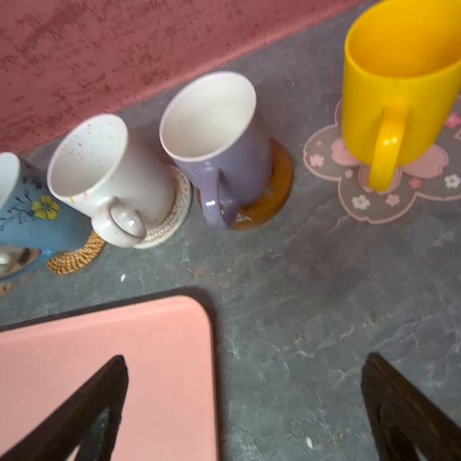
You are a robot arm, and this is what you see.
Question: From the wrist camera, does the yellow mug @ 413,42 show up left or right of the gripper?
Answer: right

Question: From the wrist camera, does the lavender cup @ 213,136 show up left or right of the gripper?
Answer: left

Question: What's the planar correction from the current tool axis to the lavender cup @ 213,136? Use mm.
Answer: left 24 millimeters, up 43 millimeters

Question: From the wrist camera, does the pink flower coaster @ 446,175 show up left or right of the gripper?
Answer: right

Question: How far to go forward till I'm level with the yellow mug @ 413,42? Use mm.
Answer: 179 millimeters

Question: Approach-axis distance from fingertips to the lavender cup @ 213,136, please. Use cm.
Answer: 20.9 centimeters

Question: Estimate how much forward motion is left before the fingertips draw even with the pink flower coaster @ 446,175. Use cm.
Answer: 15.7 centimeters

